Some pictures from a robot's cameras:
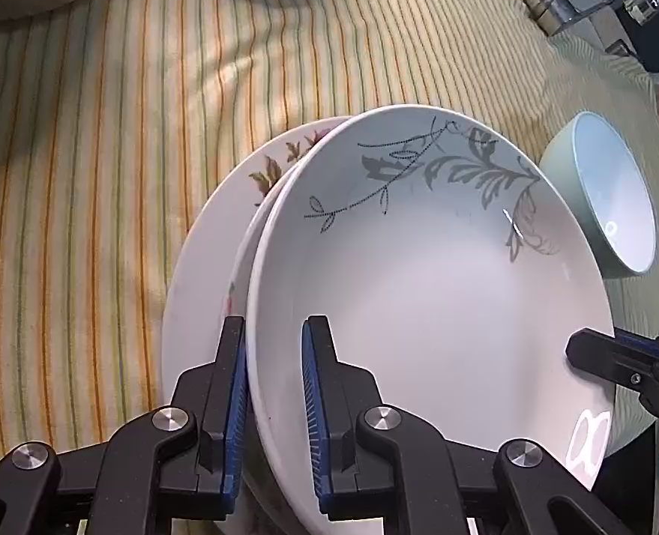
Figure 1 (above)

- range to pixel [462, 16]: 31.1cm.
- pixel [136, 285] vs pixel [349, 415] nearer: Pixel [349, 415].
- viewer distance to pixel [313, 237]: 15.0cm.
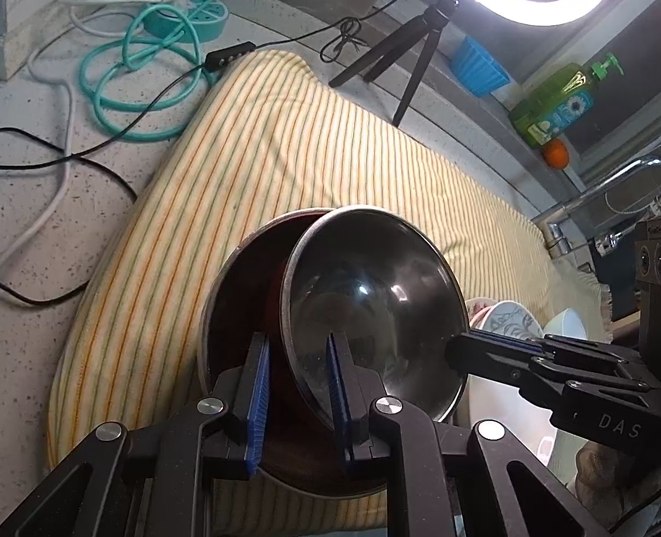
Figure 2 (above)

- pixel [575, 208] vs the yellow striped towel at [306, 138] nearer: The yellow striped towel at [306, 138].
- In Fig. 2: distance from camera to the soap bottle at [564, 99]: 45.0cm.
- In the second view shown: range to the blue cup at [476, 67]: 44.4cm.
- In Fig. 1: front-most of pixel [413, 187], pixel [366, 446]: Pixel [366, 446].
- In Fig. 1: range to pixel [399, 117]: 16.1cm.
